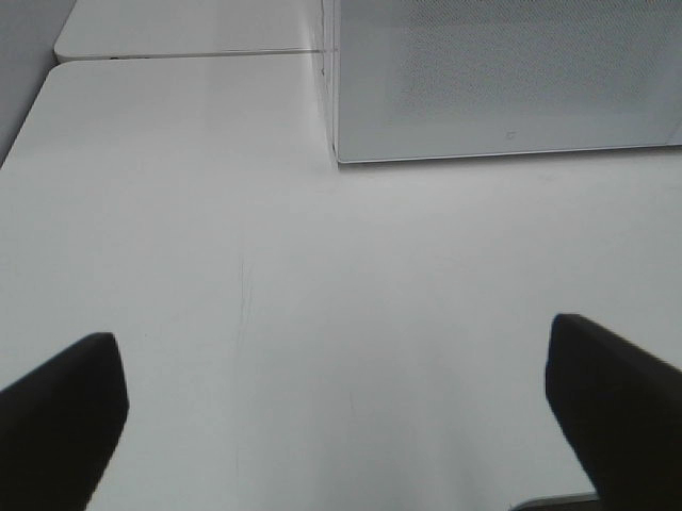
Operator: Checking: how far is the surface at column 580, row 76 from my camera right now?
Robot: Close to 19.1 in.
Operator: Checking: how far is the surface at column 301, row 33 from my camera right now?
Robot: Close to 29.1 in.
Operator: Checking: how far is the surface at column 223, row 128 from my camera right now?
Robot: Close to 23.5 in.
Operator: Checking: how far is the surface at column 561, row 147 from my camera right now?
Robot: Close to 21.5 in.
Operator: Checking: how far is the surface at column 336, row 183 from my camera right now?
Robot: Close to 21.0 in.
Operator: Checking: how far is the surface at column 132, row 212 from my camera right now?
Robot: Close to 20.0 in.
